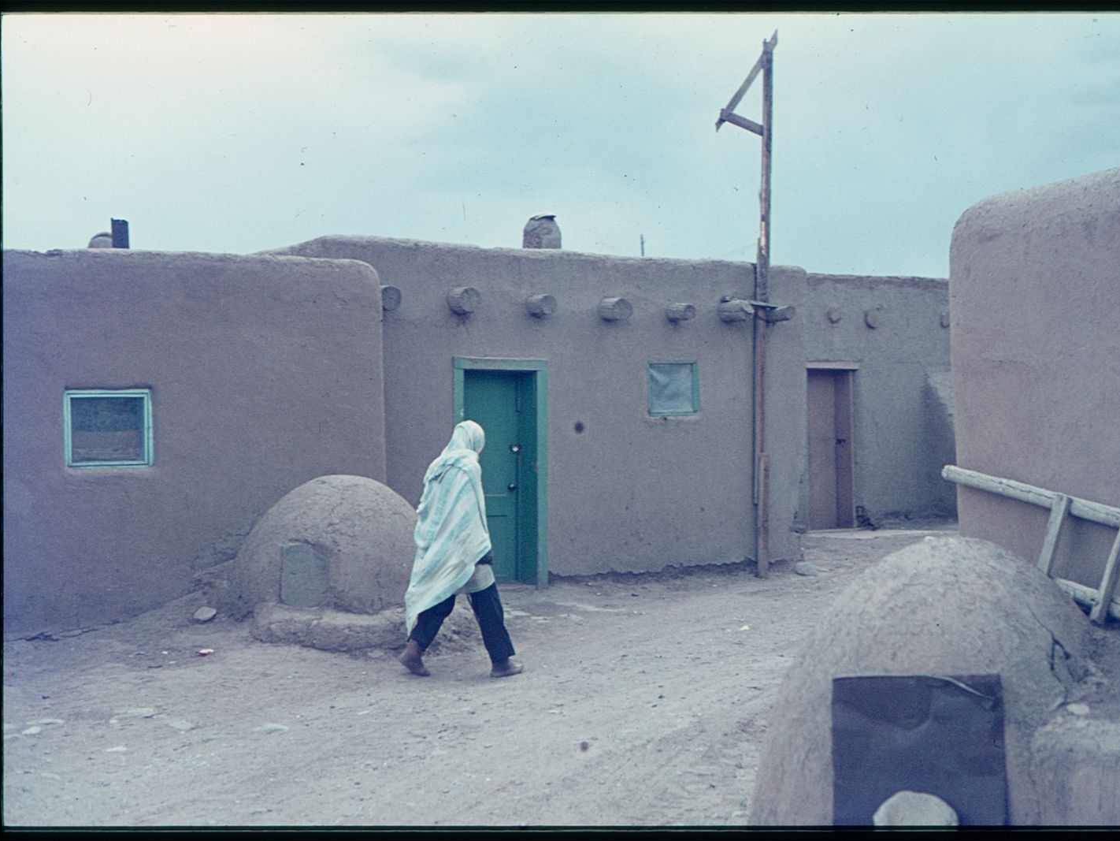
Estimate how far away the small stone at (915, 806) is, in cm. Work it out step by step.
Opposite edges: (872, 816), (958, 816)
Actual size ≈ 27.9 cm
Apparent size = 958 - 872 = 86 px
Focal length ≈ 1130 px
Depth = focal length * actual size / apparent size = 1130 * 27.9 / 86 = 366.6 cm
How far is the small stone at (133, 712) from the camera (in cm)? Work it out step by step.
Opposite edges: (116, 712), (156, 712)
Actual size ≈ 22.5 cm
Apparent size = 156 - 116 = 40 px
Depth = focal length * actual size / apparent size = 1130 * 22.5 / 40 = 635.6 cm
